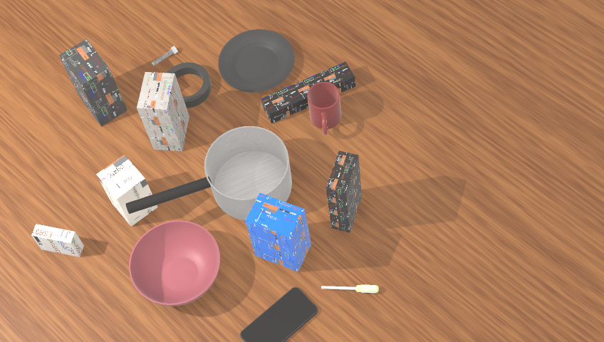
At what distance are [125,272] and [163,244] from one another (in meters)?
0.096

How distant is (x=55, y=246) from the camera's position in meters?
2.096

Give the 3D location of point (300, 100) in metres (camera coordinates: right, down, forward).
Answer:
(-0.004, -0.150, 2.207)

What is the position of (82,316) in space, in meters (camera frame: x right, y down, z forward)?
(-0.432, 0.286, 2.051)

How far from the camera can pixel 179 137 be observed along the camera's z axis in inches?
86.13

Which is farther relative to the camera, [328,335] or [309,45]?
[309,45]

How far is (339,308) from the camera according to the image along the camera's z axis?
2.013 meters

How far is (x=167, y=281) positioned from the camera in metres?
2.068

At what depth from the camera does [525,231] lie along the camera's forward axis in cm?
205.9

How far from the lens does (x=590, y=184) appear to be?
209.7 cm

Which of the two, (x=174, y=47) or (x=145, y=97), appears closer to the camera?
(x=145, y=97)

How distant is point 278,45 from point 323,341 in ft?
2.275

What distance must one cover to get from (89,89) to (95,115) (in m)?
0.099

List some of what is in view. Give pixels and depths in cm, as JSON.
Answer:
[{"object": "mug", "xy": [324, 105], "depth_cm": 223.8}]

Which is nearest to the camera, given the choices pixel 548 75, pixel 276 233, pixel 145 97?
pixel 276 233

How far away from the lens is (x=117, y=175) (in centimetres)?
205.7

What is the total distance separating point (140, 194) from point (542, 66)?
0.896 m

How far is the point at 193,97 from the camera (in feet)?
7.393
